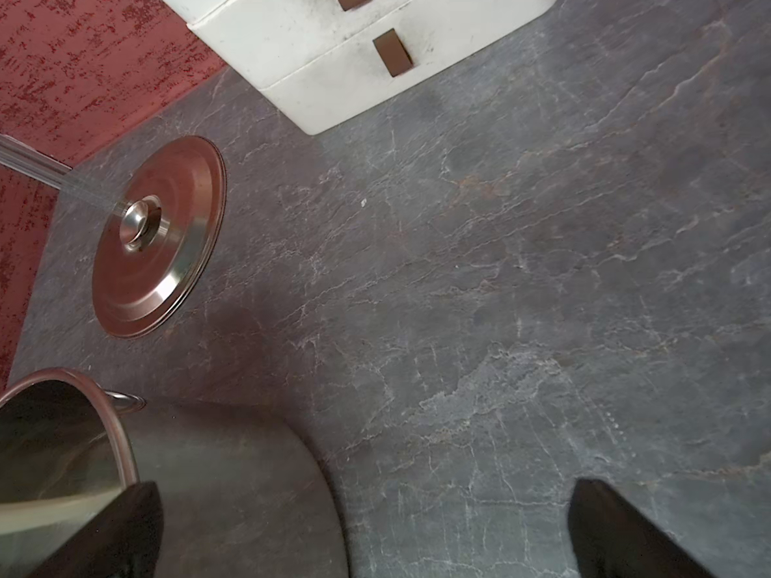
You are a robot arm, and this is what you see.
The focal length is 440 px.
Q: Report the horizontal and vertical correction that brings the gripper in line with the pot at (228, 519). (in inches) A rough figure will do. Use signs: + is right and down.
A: [-3, +5]
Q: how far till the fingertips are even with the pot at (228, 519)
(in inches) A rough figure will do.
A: 3
